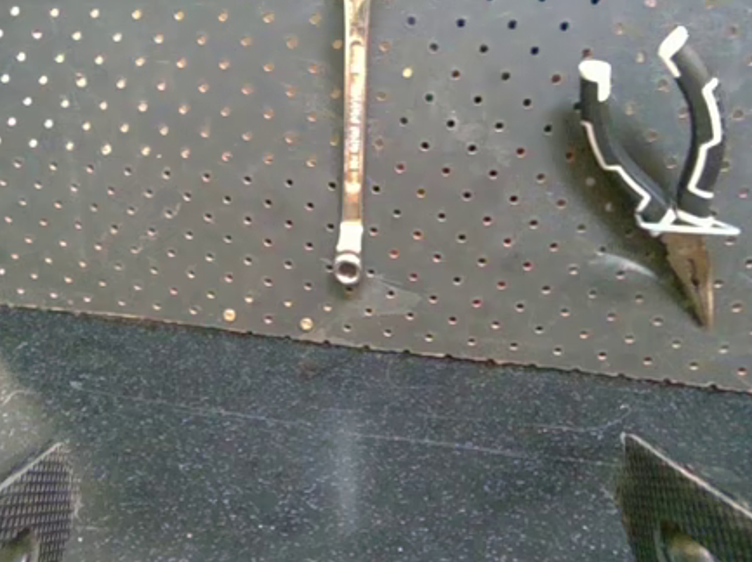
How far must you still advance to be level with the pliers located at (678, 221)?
21.3 cm
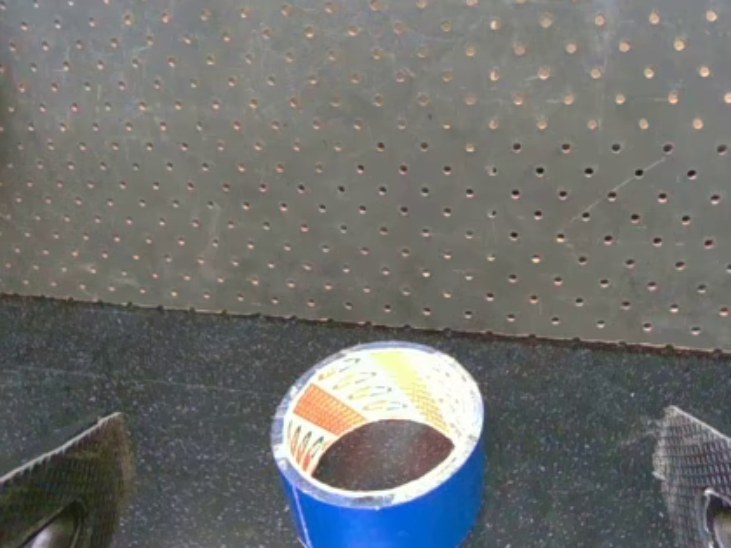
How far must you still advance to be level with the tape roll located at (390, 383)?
14.2 cm
